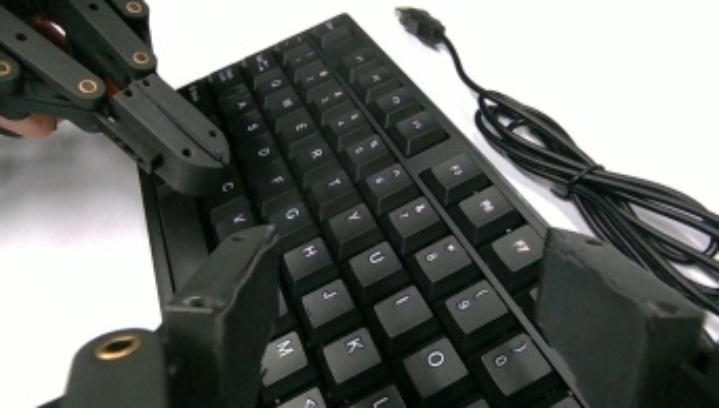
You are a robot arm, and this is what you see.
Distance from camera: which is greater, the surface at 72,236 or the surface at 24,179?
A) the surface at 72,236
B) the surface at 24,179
B) the surface at 24,179
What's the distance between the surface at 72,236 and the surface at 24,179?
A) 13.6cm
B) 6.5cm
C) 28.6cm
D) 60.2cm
B) 6.5cm
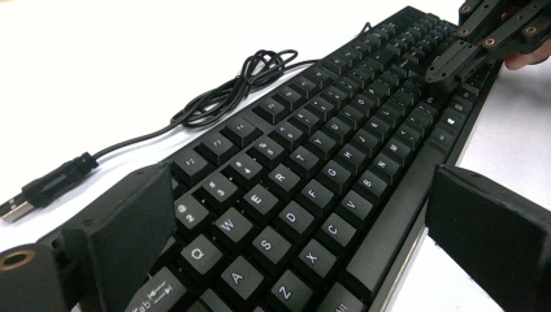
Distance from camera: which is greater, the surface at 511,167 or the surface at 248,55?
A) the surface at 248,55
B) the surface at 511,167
A) the surface at 248,55
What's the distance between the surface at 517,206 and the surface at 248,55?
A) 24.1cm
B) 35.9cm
A) 24.1cm
